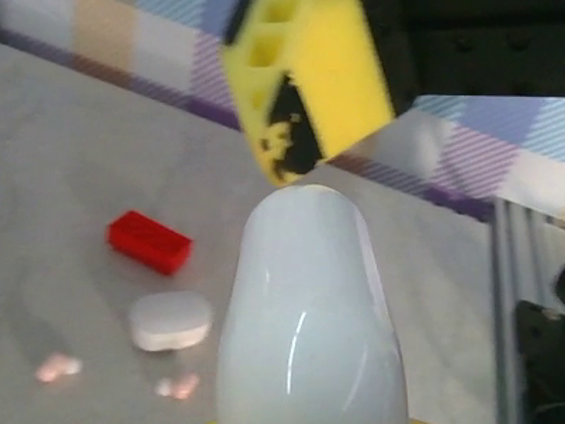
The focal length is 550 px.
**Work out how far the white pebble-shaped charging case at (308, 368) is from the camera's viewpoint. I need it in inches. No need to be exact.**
2

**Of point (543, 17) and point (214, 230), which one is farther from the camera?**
point (214, 230)

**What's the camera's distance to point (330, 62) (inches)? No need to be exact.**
5

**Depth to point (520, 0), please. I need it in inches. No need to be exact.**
6

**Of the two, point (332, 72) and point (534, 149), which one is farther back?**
point (534, 149)

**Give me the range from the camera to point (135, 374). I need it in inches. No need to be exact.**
15

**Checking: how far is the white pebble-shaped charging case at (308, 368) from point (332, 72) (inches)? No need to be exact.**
4

